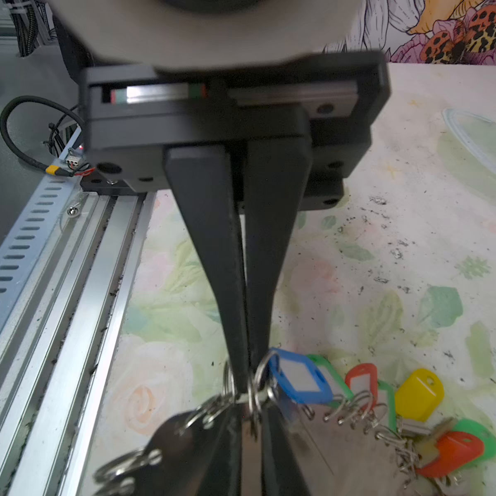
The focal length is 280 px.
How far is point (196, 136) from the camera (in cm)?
8.6
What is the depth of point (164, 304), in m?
0.23
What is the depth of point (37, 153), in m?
0.34
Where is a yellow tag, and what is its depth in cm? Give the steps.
Position in the image: (419, 395)
Endpoints: (402, 416), (435, 375)
Span in the image = √((435 − 402)² + (416 − 375)²) = 53 px
Real span ≈ 3.7 cm
Depth = focal length × real span ÷ span in the image = 280 × 3.7 ÷ 53 = 19.5 cm
